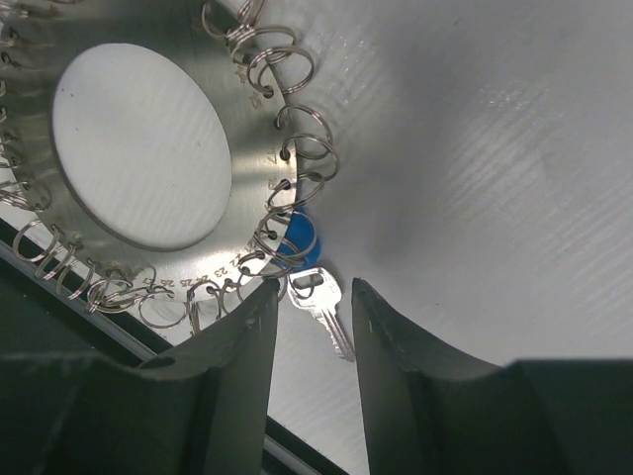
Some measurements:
From the lens, the spot at (385,354) is about 9 centimetres away.
The spot at (604,122) appears at a camera distance of 12 centimetres.
The z-distance from the camera to the spot at (126,169) is 17 centimetres.
Seen from the camera, the spot at (480,172) lies at a depth of 13 centimetres.
The spot at (113,274) appears at a camera distance of 19 centimetres.
Seen from the camera, the spot at (236,177) lies at a depth of 16 centimetres.
The distance between the camera and the spot at (147,382) comes out to 4 centimetres.
